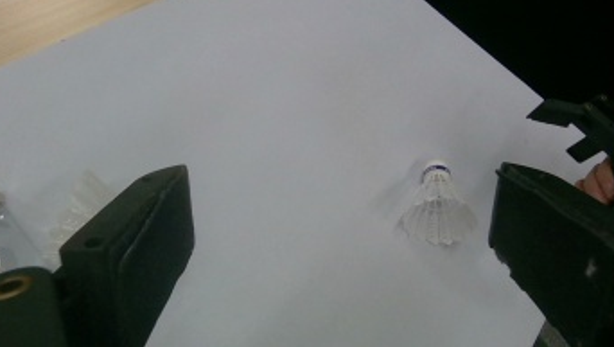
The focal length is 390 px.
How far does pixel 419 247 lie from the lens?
1.203ft

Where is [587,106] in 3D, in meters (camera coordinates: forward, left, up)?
(0.342, -0.248, 0.059)

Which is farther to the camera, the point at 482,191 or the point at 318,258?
the point at 482,191

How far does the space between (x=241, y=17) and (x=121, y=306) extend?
413mm

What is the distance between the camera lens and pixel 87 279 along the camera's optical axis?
62mm

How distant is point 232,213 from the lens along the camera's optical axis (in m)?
0.33

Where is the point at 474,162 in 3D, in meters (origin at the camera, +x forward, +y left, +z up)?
(0.426, -0.183, 0.012)

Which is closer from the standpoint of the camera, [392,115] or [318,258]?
[318,258]

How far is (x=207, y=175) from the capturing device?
0.34 m

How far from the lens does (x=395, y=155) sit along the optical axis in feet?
1.32

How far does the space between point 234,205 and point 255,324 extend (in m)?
0.10

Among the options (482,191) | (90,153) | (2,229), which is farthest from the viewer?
(482,191)

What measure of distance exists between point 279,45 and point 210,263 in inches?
9.55

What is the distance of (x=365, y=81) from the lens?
0.43 metres

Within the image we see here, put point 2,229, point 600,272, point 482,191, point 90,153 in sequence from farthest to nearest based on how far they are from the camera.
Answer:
1. point 482,191
2. point 90,153
3. point 2,229
4. point 600,272

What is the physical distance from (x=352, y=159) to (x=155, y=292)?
0.32 meters

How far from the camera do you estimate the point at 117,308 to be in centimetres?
6.4

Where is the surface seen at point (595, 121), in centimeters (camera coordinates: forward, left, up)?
(33.7, -25.0, 4.5)

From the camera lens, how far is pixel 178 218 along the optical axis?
8.4 centimetres

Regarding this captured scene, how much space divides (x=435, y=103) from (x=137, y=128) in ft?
1.04

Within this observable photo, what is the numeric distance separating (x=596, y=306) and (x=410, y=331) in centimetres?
28.8

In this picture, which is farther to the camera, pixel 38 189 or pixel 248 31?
pixel 248 31

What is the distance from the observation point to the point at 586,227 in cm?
6.9
